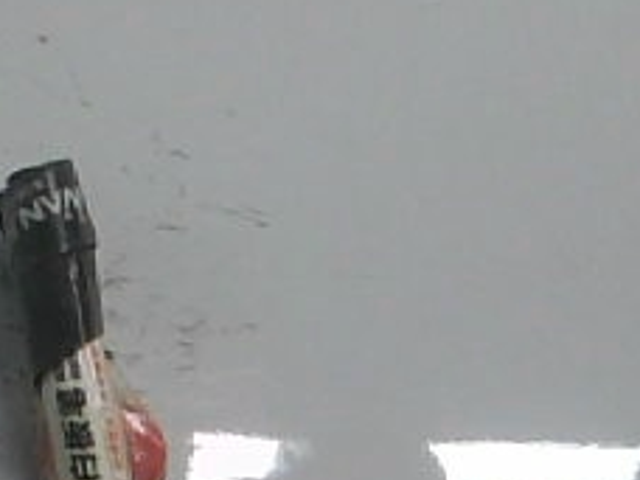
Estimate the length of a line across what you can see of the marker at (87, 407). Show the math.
Actual size ~ 1.9 cm
Endpoints: (43, 417), (126, 399)
Apparent size = sqrt((126 - 43)**2 + (417 - 399)**2) = 85 px
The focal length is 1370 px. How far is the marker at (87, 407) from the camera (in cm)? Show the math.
Depth = focal length * actual size / apparent size = 1370 * 1.9 / 85 = 30.6 cm
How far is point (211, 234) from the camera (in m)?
0.331
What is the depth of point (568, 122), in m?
0.336
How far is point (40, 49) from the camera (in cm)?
33.4
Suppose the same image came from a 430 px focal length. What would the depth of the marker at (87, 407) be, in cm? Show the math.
Depth = focal length * actual size / apparent size = 430 * 1.9 / 85 = 9.6 cm
